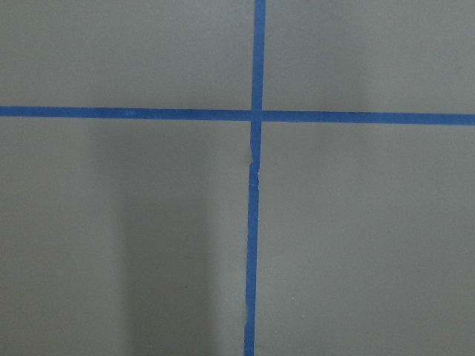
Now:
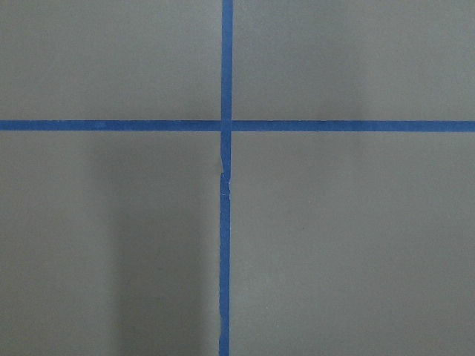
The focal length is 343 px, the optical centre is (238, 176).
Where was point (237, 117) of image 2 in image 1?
[268, 107]
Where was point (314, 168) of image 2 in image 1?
[344, 160]
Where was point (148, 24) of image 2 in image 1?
[179, 10]
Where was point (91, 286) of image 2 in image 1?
[118, 273]
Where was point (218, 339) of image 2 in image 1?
[244, 327]
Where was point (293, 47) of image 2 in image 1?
[326, 36]
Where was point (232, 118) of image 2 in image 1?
[263, 108]
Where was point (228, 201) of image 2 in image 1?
[257, 191]
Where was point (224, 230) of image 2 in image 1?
[252, 220]
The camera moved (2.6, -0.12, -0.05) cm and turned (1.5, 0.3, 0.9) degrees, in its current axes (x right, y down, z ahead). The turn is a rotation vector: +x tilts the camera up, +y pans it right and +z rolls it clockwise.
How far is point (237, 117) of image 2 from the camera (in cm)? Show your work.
Same point in image 1: (268, 107)
Lens distortion: small
With the camera's turn undone = (268, 107) rotated by (-1.5, -0.3, -0.9) degrees = (265, 116)
Shift in x = 265 - 237 = 28 px
Pixels from centre = 265 - 238 = 27 px
Depth = (focal length * move right - pixels from centre * move ahead) / shift = (343 * 2.6 - 27 * (-0.05)) / 28 = (891.8 - (-1.35)) / 28 = 893.15 / 28 = 31.9 cm
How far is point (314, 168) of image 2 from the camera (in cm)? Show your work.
Same point in image 1: (344, 160)
Lens distortion: small
With the camera's turn undone = (344, 160) rotated by (-1.5, -0.3, -0.9) degrees = (342, 167)
Shift in x = 342 - 314 = 28 px
Pixels from centre = 342 - 238 = 104 px
Depth = (focal length * move right - pixels from centre * move ahead) / shift = (343 * 2.6 - 104 * (-0.05)) / 28 = (891.8 - (-5.2)) / 28 = 897 / 28 = 32.0 cm
